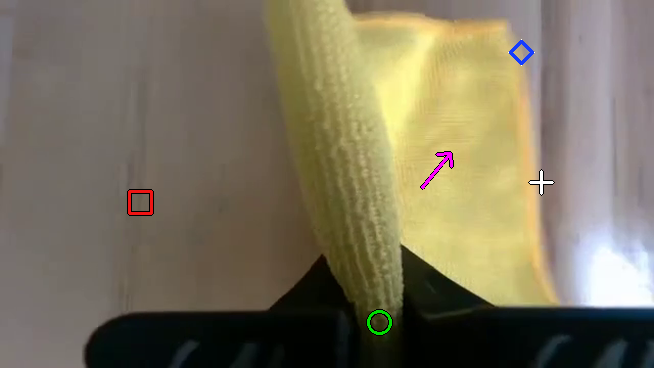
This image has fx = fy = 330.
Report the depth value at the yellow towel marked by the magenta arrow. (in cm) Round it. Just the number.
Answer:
14
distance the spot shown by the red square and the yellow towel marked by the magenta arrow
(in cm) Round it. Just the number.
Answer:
12
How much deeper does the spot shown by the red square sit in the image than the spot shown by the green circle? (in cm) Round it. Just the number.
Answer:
5
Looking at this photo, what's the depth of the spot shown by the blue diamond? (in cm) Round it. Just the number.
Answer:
16
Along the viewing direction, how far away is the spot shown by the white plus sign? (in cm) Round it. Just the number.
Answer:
16
